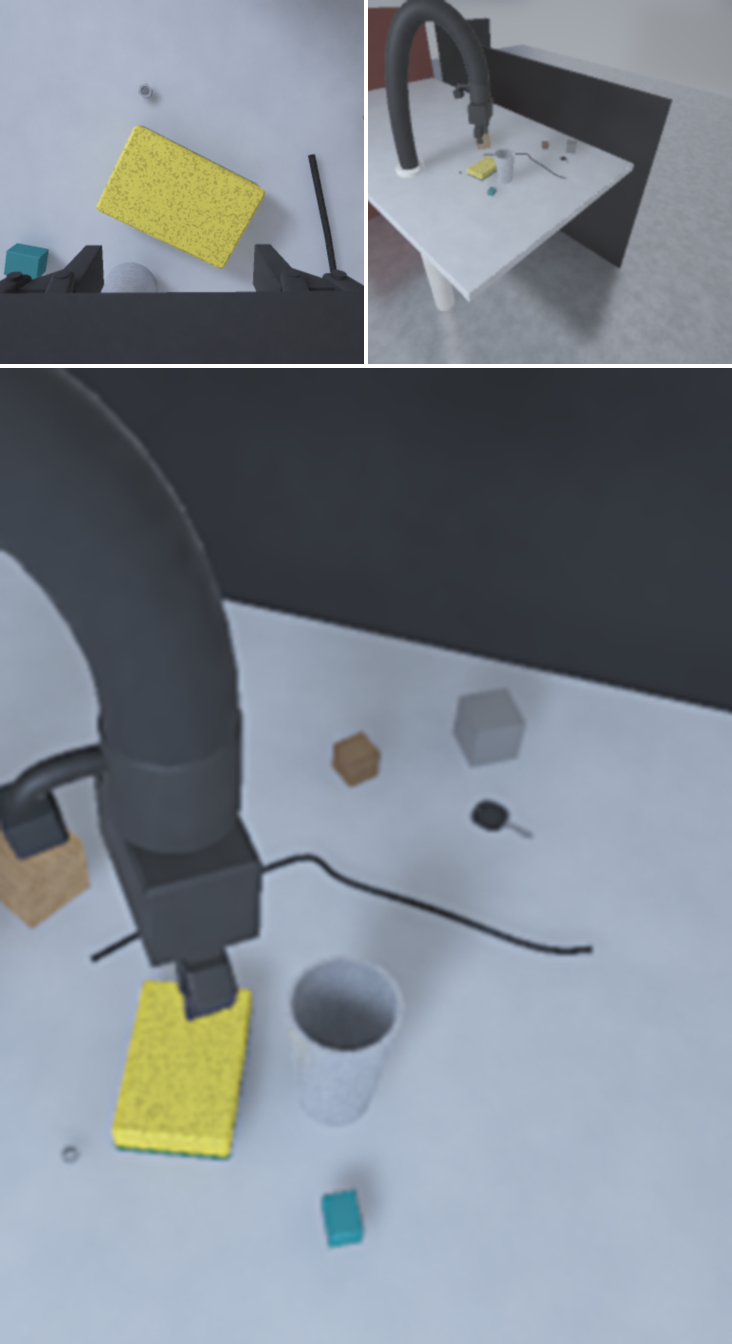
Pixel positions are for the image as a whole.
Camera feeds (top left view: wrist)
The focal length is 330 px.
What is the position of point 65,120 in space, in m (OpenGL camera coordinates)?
(-0.090, 0.047, -0.258)

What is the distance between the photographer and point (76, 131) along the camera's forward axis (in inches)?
10.21

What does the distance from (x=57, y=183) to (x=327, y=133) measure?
21.9 cm

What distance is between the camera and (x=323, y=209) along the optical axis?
0.869 ft

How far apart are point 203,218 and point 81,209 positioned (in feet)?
0.330

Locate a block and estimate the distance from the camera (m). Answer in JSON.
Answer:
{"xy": [27, 260], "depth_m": 0.259}

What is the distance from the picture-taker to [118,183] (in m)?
0.241

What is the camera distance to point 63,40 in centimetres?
24.7

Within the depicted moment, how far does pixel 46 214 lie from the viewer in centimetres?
27.2

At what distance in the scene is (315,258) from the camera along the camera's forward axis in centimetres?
27.8

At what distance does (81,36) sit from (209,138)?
122 millimetres

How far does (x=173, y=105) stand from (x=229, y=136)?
0.164 feet

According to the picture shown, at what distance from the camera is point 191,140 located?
0.854 ft

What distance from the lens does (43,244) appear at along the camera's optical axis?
27.6 centimetres

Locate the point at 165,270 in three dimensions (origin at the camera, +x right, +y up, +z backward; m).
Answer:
(-0.014, -0.075, -0.280)

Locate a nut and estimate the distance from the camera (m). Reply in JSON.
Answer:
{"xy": [140, 92], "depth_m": 0.249}

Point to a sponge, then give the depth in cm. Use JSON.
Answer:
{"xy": [179, 197], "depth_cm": 24.3}
